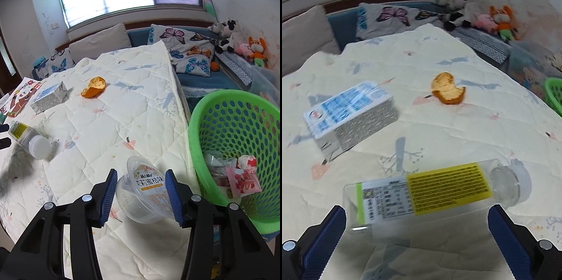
Q: What's the straight distance from the crosswise bottle at (434, 192) over to the surface at (375, 237), in cm?
A: 7.7 centimeters
Q: Estimate the camera's range to the crosswise bottle at (434, 192). Answer in cm.
A: 13.0 centimeters
Q: How far away does the surface at (420, 83) sit from the point where this was shot, in cm?
A: 32.6 centimeters
Q: Distance, the surface at (375, 189) to the surface at (468, 60), in cm?
A: 38.5 centimeters
Q: distance from camera to the surface at (468, 60), in cm?
A: 40.7 centimeters
